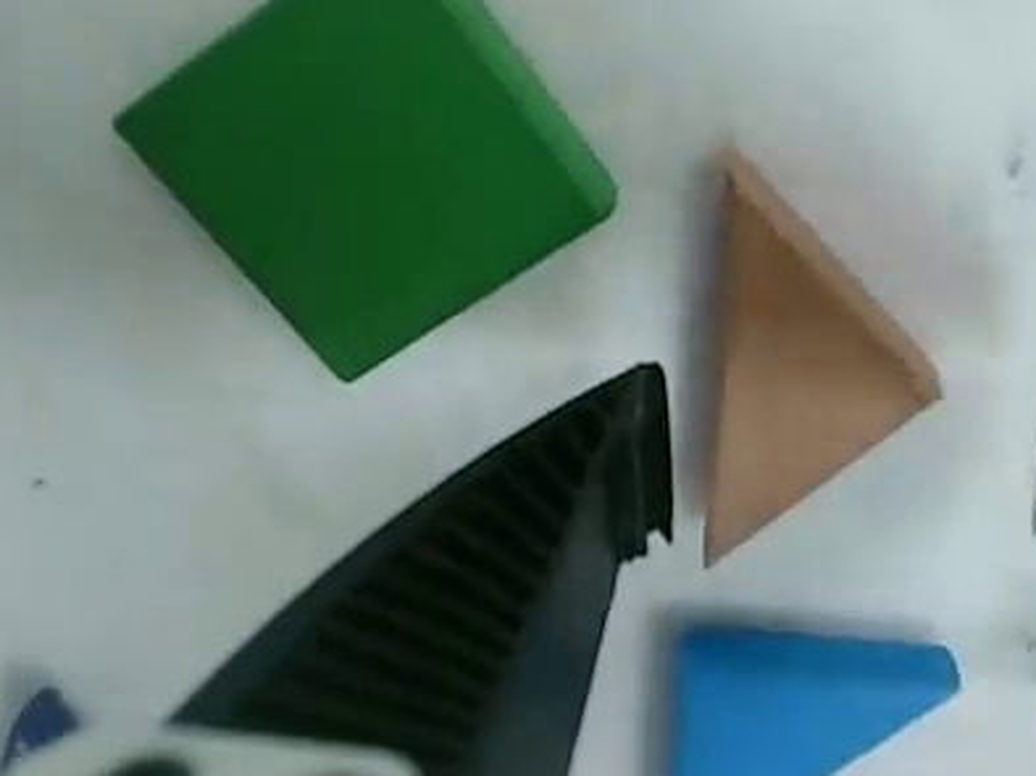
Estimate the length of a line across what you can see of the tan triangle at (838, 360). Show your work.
Real size ≈ 2.6 cm
Endpoints: (714, 356), (932, 364)
Size in pixels = √((932 − 714)² + (364 − 356)²) = 218 px
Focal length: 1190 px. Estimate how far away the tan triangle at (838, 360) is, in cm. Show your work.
Distance from the camera = focal length × real size / size in pixels = 1190 × 2.6 / 218 = 14.2 cm
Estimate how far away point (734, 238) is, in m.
0.13
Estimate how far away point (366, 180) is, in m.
0.12
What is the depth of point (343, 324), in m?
0.13
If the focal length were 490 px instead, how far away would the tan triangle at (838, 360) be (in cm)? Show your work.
Distance from the camera = focal length × real size / size in pixels = 490 × 2.6 / 218 = 5.8 cm
